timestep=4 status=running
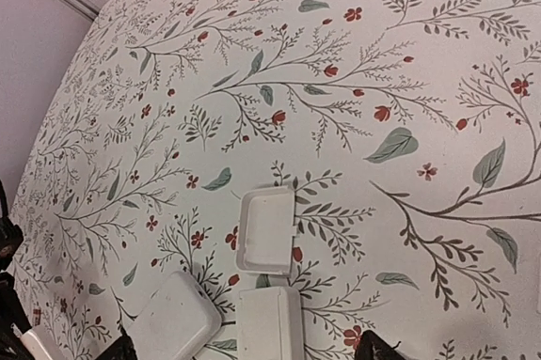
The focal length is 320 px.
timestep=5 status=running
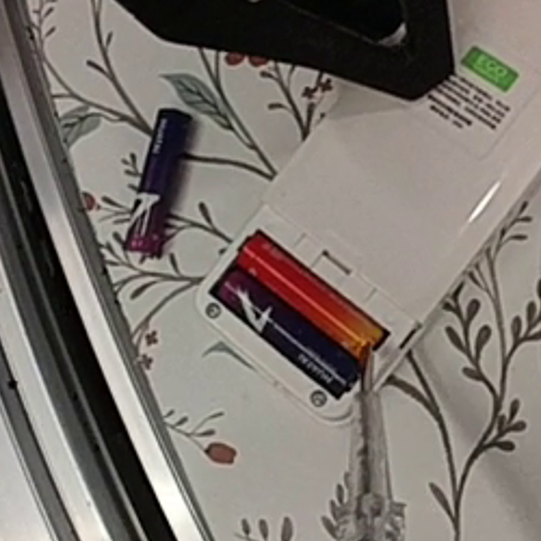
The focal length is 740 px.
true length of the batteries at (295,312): 0.04 meters
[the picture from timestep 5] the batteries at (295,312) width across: 0.02 meters
